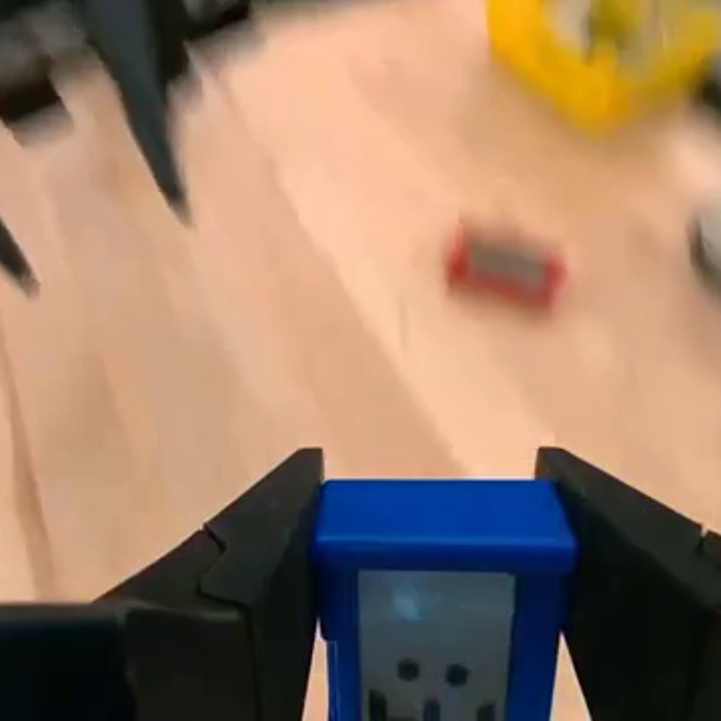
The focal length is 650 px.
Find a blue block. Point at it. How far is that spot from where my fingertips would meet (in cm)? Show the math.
Where the fingertips would meet: pixel (427, 475), depth ≈ 10.9 cm
Blue block: pixel (445, 599), depth ≈ 8.6 cm
Forward = object depth - fingertip depth = 8.6 - 10.9 = -2.3 cm
Right of the fingertips ≈ 0.0 cm
Down from the fingertips ≈ 1.3 cm
Total distance = √(forward² + right² + down²) = √((-2.3)² + 0.0² + 1.3²) = 2.6 cm
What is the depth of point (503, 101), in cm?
47.7
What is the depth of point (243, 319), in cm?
36.9
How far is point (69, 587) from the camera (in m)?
0.286
